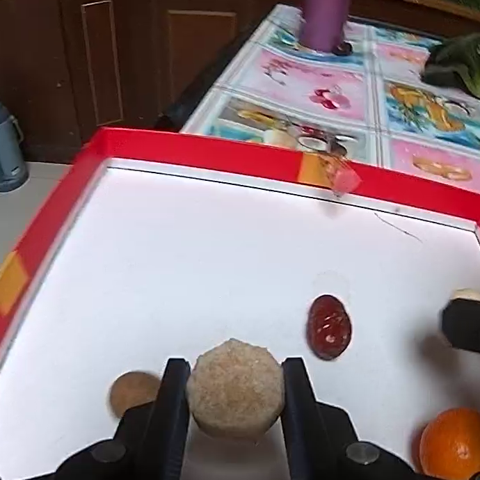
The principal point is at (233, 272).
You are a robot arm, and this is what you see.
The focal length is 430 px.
Give the 3D coordinates of the red date relative to the camera origin, in mm, with the axis convention x right, y down, z forward.
=> (38, 25, 168)
